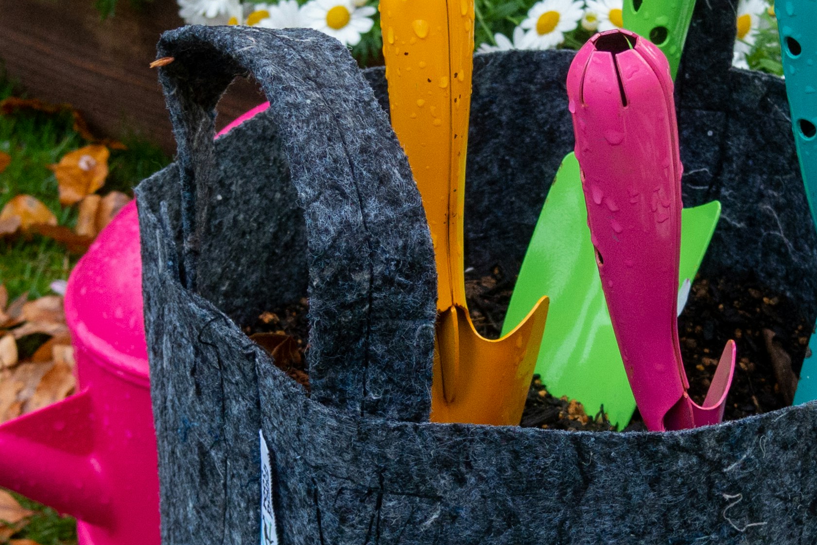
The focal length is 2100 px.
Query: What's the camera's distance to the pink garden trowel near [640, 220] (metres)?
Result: 0.785 m
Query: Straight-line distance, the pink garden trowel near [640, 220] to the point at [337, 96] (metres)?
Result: 0.122 m
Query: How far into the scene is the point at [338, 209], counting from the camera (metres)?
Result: 0.752 m
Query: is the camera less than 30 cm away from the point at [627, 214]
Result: No
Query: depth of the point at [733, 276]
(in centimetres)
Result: 111.3 cm
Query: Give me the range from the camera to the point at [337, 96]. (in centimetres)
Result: 78.2 cm
